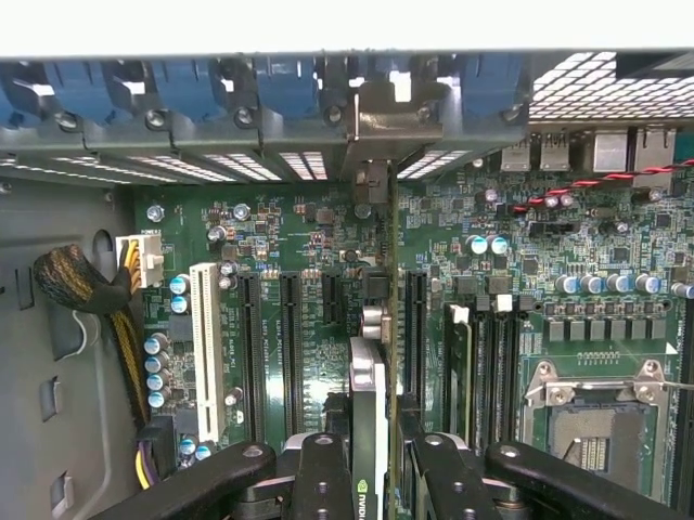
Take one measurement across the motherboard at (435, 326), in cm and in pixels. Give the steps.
Physical size ≈ 27.6 cm
Endpoints: (144, 316), (684, 336)
Size in the image = √((684 - 144)² + (336 - 316)²) = 540 px
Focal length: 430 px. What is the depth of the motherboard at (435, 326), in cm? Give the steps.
Depth = focal length × physical size / size in the image = 430 × 27.6 / 540 = 22.0 cm
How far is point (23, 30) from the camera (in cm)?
5.5
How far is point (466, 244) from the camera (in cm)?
21.1
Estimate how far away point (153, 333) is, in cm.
21.3
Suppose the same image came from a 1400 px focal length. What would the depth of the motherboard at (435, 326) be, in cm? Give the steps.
Depth = focal length × physical size / size in the image = 1400 × 27.6 / 540 = 71.6 cm
